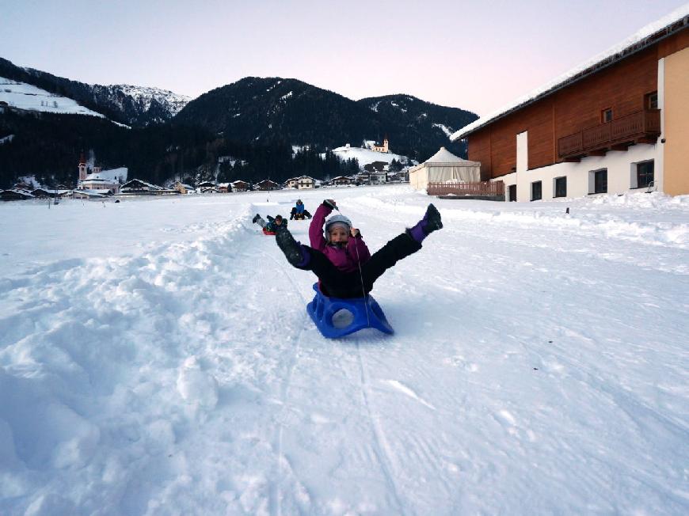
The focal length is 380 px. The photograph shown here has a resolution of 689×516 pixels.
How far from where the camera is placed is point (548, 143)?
2264 centimetres

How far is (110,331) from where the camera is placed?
124 inches

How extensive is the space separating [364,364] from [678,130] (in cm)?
1920

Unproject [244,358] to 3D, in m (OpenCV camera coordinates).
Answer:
(-0.81, 0.81, 3.05)

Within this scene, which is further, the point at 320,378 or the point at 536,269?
the point at 536,269

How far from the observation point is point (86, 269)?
498cm

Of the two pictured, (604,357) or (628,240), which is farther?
(628,240)

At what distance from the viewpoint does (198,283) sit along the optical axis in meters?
5.32

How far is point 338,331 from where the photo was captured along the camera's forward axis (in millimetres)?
3416

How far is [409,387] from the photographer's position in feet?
8.38

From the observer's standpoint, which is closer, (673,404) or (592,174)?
(673,404)

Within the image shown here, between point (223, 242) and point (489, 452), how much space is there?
8.24 metres

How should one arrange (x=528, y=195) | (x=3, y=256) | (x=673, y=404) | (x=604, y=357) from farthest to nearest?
(x=528, y=195) > (x=3, y=256) > (x=604, y=357) > (x=673, y=404)

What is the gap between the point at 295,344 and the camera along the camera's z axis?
340 centimetres

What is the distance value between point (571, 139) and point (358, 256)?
2084cm

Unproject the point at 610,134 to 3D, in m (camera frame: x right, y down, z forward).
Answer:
(12.35, -5.75, 17.52)

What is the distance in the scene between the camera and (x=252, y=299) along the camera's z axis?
4.88 meters

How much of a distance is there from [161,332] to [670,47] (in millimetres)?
21218

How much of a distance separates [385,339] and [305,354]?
76 centimetres

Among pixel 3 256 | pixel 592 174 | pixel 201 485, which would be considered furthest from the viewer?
pixel 592 174

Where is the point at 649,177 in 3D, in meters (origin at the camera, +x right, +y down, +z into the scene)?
(13.73, -3.62, 17.03)

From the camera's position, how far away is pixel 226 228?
1191 centimetres

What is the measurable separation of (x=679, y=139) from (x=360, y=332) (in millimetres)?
18534
